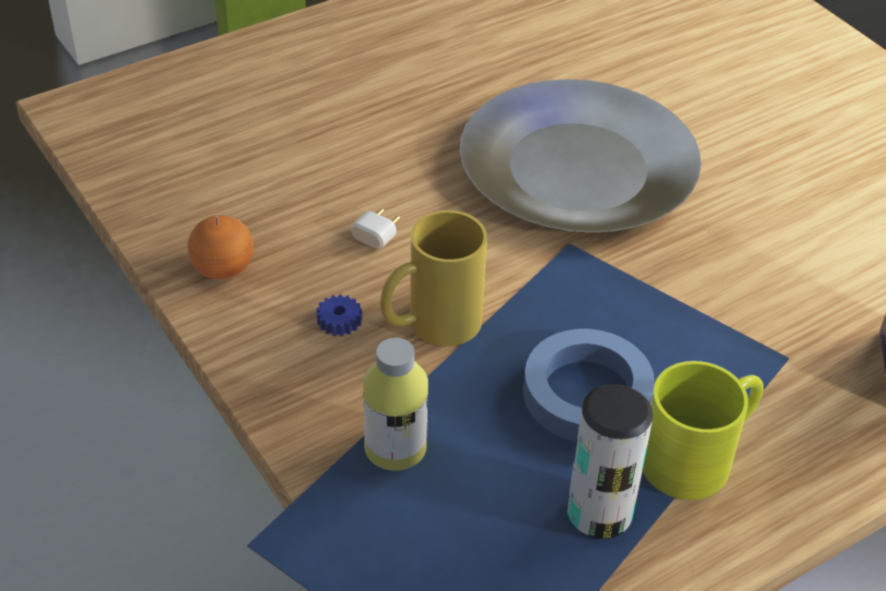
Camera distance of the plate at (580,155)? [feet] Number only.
4.8

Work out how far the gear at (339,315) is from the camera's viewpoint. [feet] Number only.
4.2

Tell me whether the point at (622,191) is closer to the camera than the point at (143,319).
yes

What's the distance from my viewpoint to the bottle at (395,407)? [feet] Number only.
3.6

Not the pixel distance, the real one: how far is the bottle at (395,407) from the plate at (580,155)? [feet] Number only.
1.5

